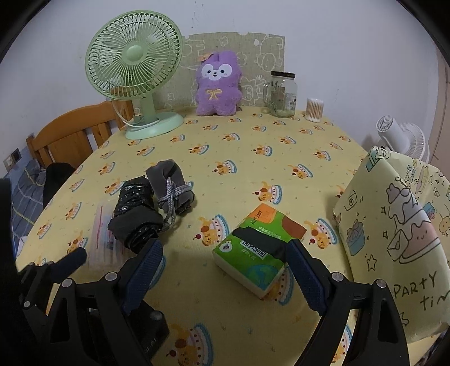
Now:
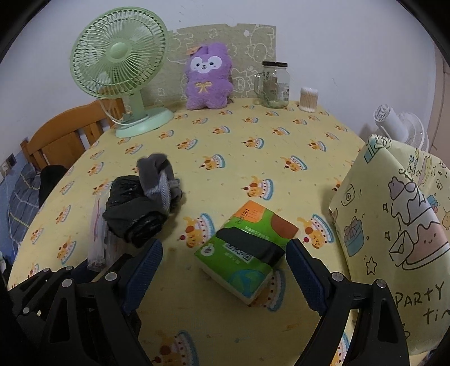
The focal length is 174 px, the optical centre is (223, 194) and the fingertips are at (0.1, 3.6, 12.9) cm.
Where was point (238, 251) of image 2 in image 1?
[253, 248]
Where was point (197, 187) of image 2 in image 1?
[211, 190]
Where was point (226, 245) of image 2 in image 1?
[243, 242]
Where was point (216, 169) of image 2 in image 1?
[228, 174]
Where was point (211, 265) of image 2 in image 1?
[229, 260]
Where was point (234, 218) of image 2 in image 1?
[248, 219]
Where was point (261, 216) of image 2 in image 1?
[273, 217]
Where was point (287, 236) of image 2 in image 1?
[296, 236]
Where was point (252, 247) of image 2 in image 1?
[266, 244]
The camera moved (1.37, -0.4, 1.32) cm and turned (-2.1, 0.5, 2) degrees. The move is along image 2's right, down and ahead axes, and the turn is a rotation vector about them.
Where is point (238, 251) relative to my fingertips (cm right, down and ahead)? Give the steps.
Match in image 1: (253, 248)
Lens distortion: too large to triangulate
Depth ≈ 12.1 cm
Right of the camera ≈ 1.1 cm
Down from the camera ≈ 4.2 cm
Offset = (right, down, depth) − fingertips = (1.1, 4.2, 12.1) − (0.1, 3.6, 12.9) = (1.0, 0.6, -0.8) cm
Between the fingers? yes
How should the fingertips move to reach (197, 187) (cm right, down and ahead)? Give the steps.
Match in image 1: (211, 190)
Lens distortion: small
Without the rotation = (211, 190) rotated by (2.1, -0.5, -2) degrees = (209, 184)
Disparity in x = 209 − 197 = 12 px
Pixels from centre = 209 − 223 = -14 px
Depth = (focal length × move right − pixels from centre × move ahead) / disparity = (174 × 1.37 − (-14) × 1.32) / 12 = (238.38 − (-18.48)) / 12 = 256.86 / 12 = 21.4 cm
Right of the camera = (x − centre x) × depth / focal length = (197 − 223) × 21.4 / 174 = -3.2 cm
Down from the camera = (y − centre y) × depth / focal length = (187 − 194) × 21.4 / 174 = -0.9 cm
Offset = (right, down, depth) − fingertips = (-3.2, -0.9, 21.4) − (0.1, 3.6, 12.9) = (-3.3, -4.5, 8.5) cm
Between the fingers? no
